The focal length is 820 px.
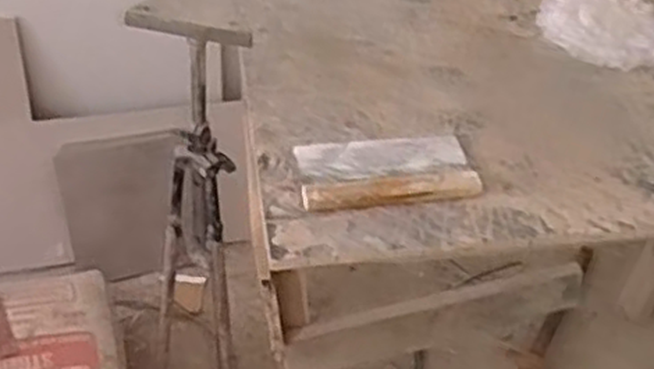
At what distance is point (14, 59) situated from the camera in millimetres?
1697

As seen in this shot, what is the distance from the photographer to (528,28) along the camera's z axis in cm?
114.7

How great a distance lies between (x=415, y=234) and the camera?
889 millimetres

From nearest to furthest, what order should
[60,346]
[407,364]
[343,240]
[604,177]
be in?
[343,240], [604,177], [60,346], [407,364]

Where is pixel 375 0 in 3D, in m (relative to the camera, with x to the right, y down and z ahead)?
(0.069, -0.265, 1.184)

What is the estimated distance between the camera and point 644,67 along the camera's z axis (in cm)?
110.5

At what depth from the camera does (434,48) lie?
111.4 centimetres

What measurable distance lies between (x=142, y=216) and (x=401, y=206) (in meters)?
1.060

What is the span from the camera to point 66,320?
1.484 metres

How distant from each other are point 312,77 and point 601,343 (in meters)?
1.167

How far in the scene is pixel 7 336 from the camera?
1444 mm

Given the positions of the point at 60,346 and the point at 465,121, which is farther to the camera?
the point at 60,346

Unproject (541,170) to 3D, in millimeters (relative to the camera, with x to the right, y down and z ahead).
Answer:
(254, -16, 969)

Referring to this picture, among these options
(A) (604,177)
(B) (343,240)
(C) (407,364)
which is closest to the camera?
(B) (343,240)

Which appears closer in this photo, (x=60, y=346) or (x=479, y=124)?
(x=479, y=124)

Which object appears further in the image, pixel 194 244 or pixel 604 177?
pixel 194 244

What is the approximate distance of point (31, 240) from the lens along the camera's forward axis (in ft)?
6.251

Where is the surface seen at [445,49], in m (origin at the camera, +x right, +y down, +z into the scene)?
(0.162, -0.183, 1.115)

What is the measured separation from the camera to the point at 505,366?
172.6 cm

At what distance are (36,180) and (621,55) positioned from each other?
4.271ft

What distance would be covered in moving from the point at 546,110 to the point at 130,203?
1.068m

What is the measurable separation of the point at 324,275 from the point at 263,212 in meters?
0.993

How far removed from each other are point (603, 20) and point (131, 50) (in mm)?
1052
